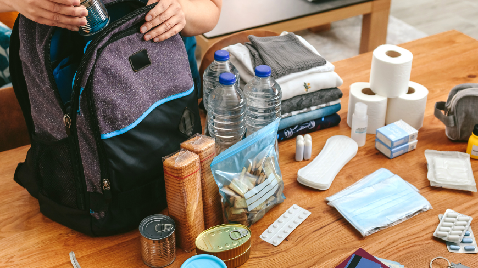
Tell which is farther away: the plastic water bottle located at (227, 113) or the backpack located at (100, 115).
plastic water bottle
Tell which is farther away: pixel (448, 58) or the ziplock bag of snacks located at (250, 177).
pixel (448, 58)
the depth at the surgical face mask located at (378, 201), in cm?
116.9
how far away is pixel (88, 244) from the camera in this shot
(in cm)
113.3
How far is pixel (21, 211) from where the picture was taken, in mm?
1200
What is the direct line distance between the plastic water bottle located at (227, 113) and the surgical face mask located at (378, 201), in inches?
11.9
